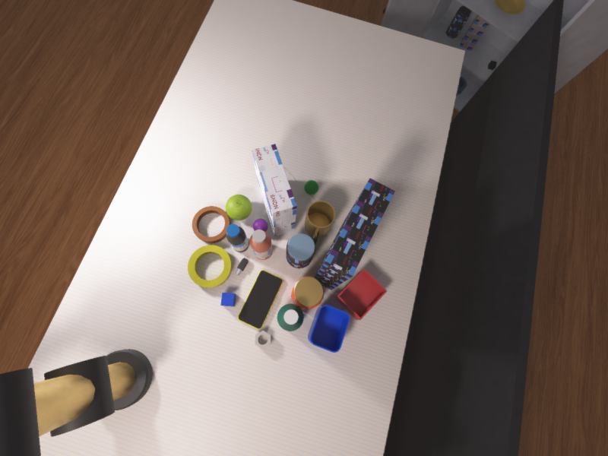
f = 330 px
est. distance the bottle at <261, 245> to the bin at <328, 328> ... 291 millimetres
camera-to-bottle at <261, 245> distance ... 773 millimetres
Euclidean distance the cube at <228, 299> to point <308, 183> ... 382 millimetres
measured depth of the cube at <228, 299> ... 840 millimetres
